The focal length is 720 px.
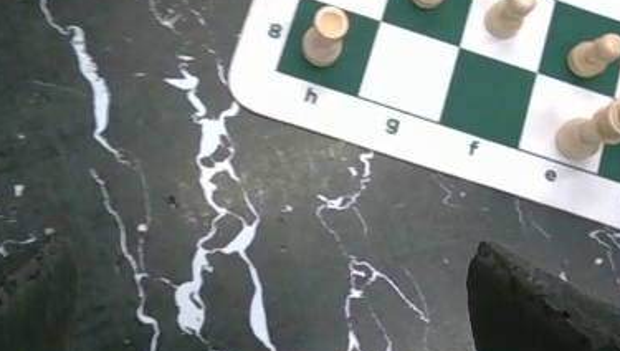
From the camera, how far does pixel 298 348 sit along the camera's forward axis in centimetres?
29.3

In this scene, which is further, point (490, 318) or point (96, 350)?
point (96, 350)

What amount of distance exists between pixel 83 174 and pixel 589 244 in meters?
0.218

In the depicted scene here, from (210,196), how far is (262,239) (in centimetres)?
2.8

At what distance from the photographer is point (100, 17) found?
30.5 cm

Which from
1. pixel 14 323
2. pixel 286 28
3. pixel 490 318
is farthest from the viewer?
pixel 286 28

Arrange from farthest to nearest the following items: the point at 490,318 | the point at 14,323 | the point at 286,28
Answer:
the point at 286,28, the point at 490,318, the point at 14,323

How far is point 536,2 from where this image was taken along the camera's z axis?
0.329m

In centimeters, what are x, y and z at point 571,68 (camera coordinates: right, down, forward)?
(11.7, -4.8, 32.4)

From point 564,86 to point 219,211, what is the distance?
16.3cm

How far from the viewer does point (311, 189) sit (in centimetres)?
30.4

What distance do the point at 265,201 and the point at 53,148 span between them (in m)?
0.091

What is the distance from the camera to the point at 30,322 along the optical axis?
4.74 inches

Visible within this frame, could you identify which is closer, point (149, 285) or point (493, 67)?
point (149, 285)

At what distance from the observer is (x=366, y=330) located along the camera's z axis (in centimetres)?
29.8

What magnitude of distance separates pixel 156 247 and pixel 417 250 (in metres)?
0.109

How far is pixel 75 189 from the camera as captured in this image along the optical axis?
0.961 ft

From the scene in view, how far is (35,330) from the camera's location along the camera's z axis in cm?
12.3

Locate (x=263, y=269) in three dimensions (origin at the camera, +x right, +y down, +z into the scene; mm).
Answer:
(-20, 39, 297)

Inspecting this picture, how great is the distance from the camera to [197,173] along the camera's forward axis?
0.984 ft

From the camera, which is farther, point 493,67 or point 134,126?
point 493,67

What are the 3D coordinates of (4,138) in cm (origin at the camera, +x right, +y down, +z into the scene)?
(-12.8, -1.6, 29.3)
